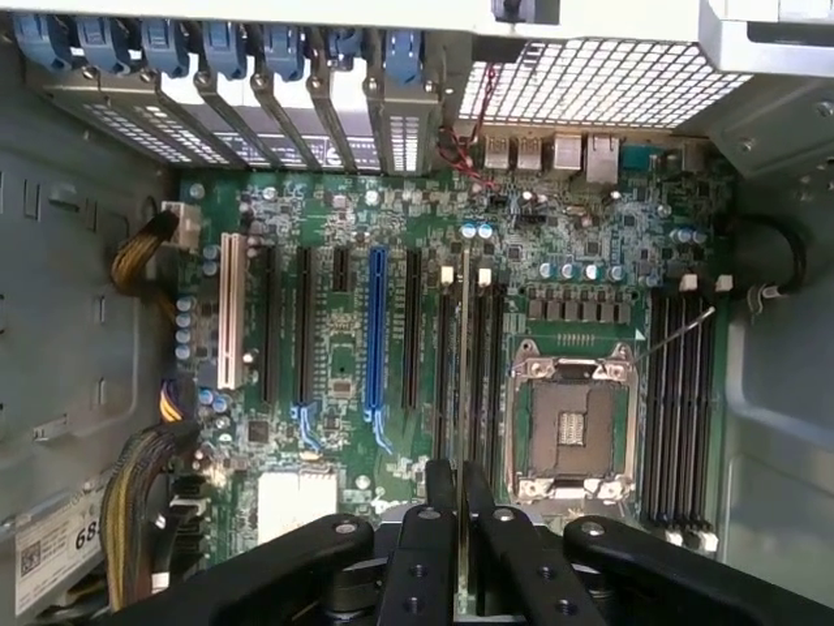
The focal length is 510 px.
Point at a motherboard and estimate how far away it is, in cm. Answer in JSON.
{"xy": [374, 326], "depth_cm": 28.8}
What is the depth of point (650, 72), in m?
0.194
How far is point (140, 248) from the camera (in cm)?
22.6
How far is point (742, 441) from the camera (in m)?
0.289
